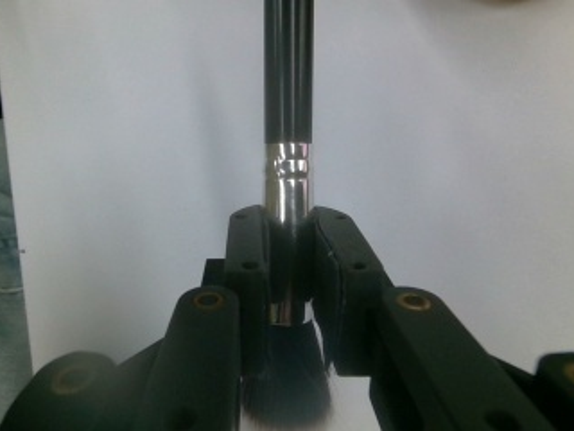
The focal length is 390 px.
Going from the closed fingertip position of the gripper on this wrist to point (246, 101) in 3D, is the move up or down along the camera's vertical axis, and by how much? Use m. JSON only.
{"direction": "up", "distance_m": 0.070}

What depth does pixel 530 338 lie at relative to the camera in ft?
0.613

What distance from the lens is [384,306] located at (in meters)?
0.066

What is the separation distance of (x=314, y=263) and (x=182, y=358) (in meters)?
0.043

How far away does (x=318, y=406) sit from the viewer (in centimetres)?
8.4

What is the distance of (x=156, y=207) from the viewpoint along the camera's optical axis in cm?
20.2

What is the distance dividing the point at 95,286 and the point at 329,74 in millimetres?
170

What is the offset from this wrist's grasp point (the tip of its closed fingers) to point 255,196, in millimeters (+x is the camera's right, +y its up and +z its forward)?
(-15, 16, 91)

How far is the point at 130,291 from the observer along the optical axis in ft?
0.625

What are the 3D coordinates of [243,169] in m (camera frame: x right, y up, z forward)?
(-0.024, 0.024, 0.207)

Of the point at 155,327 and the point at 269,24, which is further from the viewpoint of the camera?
the point at 155,327

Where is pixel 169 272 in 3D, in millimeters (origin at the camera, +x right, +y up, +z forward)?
(-60, -29, 193)

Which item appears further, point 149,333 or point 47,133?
point 47,133

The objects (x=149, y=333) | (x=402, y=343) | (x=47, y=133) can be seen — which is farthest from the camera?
(x=47, y=133)

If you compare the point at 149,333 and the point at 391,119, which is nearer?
the point at 149,333

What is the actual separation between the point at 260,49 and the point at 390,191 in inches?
4.34

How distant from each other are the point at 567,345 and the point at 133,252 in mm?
209

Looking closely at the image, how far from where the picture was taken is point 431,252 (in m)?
0.197

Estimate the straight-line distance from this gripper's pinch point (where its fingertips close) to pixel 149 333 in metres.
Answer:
0.111

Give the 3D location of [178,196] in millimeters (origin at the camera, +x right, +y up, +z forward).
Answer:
(-58, 10, 204)

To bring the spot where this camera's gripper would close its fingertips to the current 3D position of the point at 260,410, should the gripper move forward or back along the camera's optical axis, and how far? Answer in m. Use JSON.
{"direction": "back", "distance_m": 0.028}

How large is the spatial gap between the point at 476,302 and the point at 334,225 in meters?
0.136

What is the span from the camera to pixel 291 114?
0.266ft

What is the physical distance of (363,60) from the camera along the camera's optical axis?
22.4 centimetres

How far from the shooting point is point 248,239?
7.8 cm

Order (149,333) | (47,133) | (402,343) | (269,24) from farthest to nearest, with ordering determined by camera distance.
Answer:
(47,133) → (149,333) → (269,24) → (402,343)

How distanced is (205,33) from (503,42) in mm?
169
